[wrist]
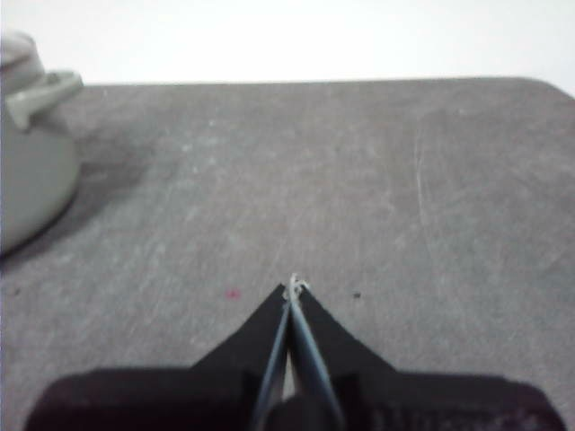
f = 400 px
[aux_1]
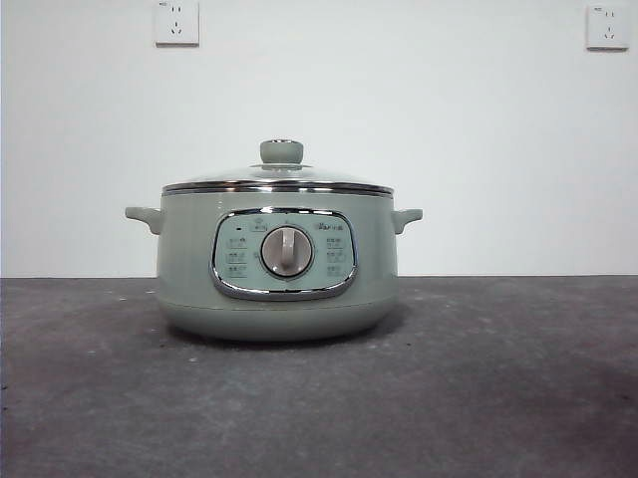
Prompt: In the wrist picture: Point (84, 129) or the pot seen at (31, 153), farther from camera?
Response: Point (84, 129).

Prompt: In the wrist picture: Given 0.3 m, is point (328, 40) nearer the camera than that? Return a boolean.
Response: False

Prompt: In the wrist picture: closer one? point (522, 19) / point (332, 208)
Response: Point (332, 208).

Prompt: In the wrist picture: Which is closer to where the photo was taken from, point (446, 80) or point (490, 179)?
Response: Point (490, 179).

